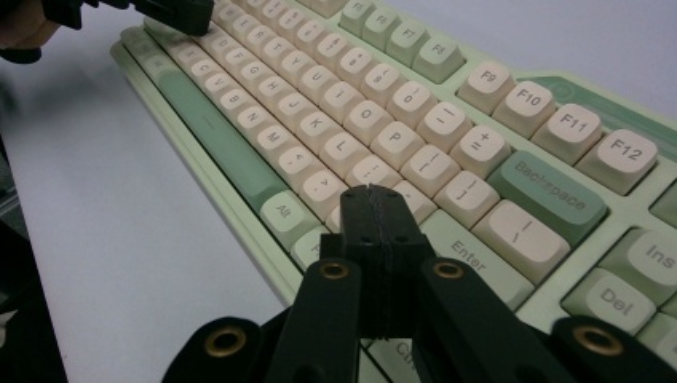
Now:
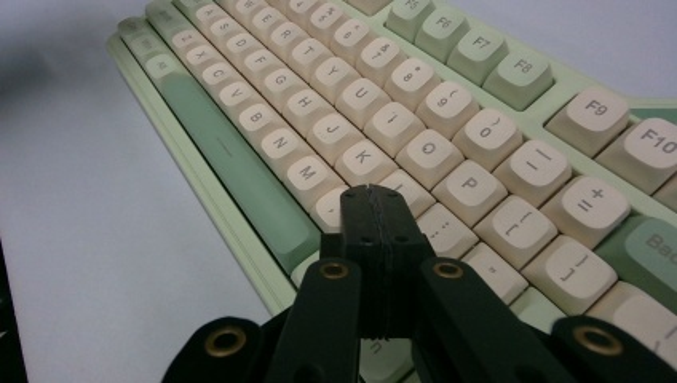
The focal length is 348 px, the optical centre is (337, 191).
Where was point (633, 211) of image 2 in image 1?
[512, 148]
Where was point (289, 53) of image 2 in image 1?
[262, 49]
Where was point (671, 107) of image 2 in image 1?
[547, 76]
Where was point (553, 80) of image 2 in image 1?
[464, 60]
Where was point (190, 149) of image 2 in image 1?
[181, 127]
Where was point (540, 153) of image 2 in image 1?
[446, 111]
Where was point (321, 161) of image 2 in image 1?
[284, 129]
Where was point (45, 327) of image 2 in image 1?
[63, 276]
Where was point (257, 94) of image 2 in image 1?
[236, 83]
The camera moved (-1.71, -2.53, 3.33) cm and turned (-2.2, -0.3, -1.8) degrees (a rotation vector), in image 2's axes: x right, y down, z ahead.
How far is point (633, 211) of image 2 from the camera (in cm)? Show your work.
Same point in image 1: (512, 148)
Lens distortion: small
With the camera's turn undone = (512, 148) rotated by (2.2, 0.3, 1.8) degrees = (517, 140)
Shift in x = 517 - 633 = -116 px
Pixels from centre = 517 - 337 = 180 px
Depth = (focal length * move right - pixels from centre * move ahead) / shift = (348 * (-1.71) - 180 * 3.33) / (-116) = (-595.08 - 599.4) / (-116) = -1194.48 / (-116) = 10.3 cm
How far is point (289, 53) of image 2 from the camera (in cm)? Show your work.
Same point in image 1: (262, 49)
Lens distortion: small
With the camera's turn undone = (262, 49) rotated by (2.2, 0.3, 1.8) degrees = (267, 31)
Shift in x = 267 - 289 = -22 px
Pixels from centre = 267 - 337 = -70 px
Depth = (focal length * move right - pixels from centre * move ahead) / shift = (348 * (-1.71) - (-70) * 3.33) / (-22) = (-595.08 - (-233.1)) / (-22) = -361.98 / (-22) = 16.5 cm
